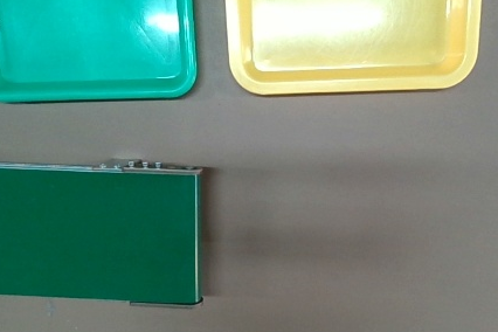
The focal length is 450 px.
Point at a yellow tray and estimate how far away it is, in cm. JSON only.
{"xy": [343, 6], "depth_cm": 49.3}
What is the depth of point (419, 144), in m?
0.53
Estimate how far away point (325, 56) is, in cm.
50.8
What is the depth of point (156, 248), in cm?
49.8
